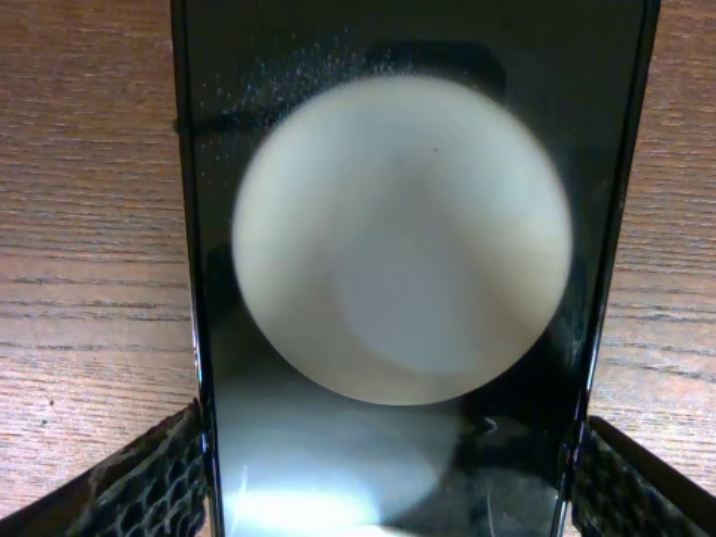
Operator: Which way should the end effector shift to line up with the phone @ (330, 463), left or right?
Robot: left
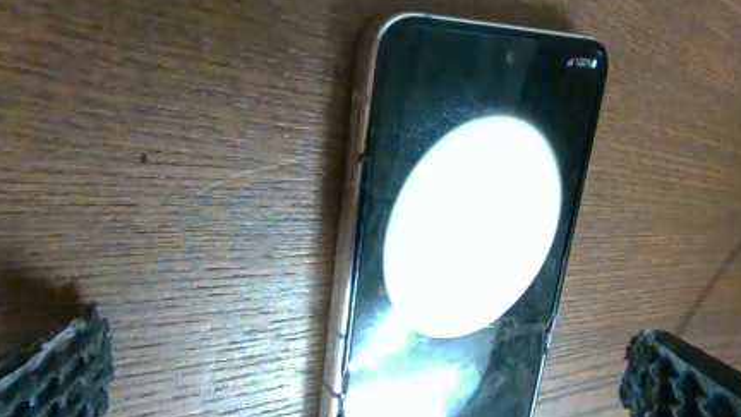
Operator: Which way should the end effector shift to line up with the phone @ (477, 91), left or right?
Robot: right
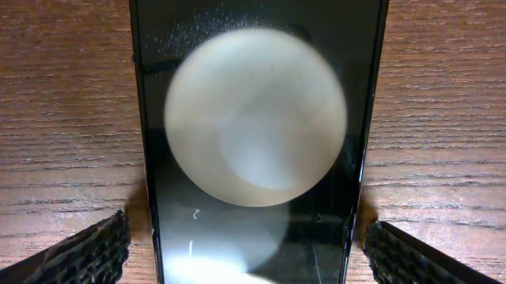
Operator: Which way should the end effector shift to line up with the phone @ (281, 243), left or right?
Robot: right
